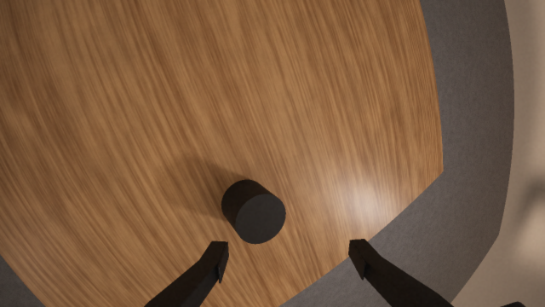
The gripper's vertical error to point (160, 41), expressed in its own frame, is 15 centimetres up.
Right now, point (61, 2) is 28 centimetres from the gripper tips.
With respect to the gripper tips, the lateral displacement of the cylinder is 3 centimetres to the left.
The lateral correction needed for point (168, 67) is to the left.
The up/down offset of point (168, 67) from the tool axis, in the gripper's own frame, is 12 centimetres up.
The distance between the lens and the cylinder is 25 centimetres.
